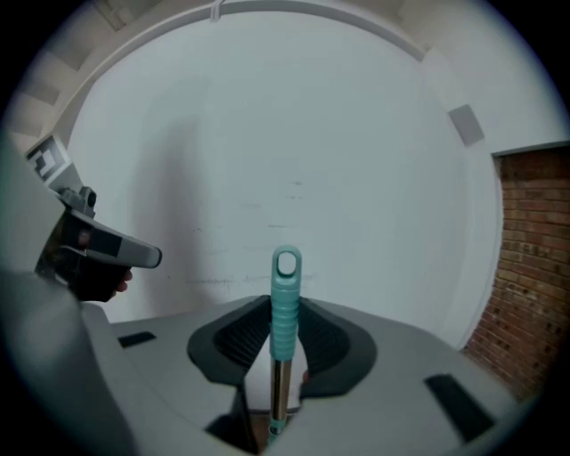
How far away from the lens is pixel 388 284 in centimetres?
31.0

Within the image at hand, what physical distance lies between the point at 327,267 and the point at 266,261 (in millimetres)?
135

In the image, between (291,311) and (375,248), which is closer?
(291,311)

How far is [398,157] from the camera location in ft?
0.928

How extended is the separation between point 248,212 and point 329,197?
6.89 inches

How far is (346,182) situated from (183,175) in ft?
1.190

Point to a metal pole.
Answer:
[278, 392]

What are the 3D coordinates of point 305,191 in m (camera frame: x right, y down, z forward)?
(0.039, -0.074, 0.272)

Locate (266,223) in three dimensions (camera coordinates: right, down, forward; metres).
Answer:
(-0.039, -0.008, 0.271)

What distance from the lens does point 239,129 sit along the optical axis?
24.7cm

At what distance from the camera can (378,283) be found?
305mm

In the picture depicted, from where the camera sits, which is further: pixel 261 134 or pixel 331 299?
pixel 331 299

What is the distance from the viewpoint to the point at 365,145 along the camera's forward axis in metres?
0.273

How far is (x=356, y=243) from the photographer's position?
0.290m

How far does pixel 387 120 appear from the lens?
0.271 m

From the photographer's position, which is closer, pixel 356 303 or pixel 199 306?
pixel 199 306

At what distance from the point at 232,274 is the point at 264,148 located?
11.01 inches

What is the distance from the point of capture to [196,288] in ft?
0.881

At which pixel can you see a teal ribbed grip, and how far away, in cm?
(286, 289), 10.1 cm
